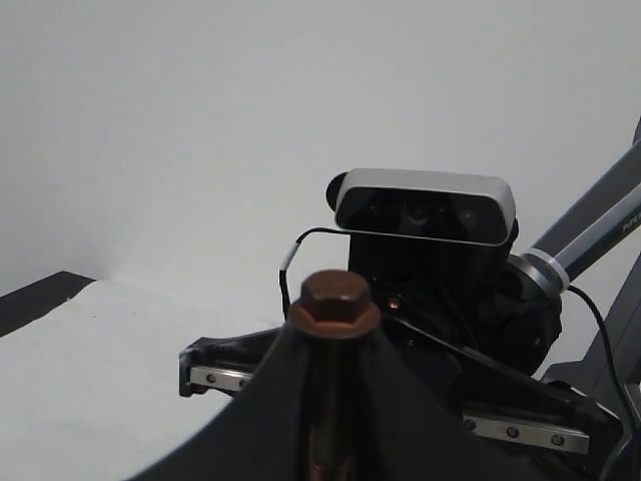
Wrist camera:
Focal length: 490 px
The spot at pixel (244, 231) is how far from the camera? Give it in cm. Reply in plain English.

Looks like 73.5 centimeters.

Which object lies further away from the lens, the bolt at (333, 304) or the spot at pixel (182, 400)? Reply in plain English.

The spot at pixel (182, 400) is the farther one.

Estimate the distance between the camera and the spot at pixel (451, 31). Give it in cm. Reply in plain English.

Around 59.0 centimeters.

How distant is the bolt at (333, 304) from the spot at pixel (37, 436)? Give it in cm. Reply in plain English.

Just about 49.5 centimeters.

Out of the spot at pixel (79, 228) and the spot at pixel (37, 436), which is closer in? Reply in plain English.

Looks like the spot at pixel (37, 436).

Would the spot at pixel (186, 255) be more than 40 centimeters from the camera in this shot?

Yes.

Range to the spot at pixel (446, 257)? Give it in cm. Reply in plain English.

The spot at pixel (446, 257) sits about 22.3 centimeters away.

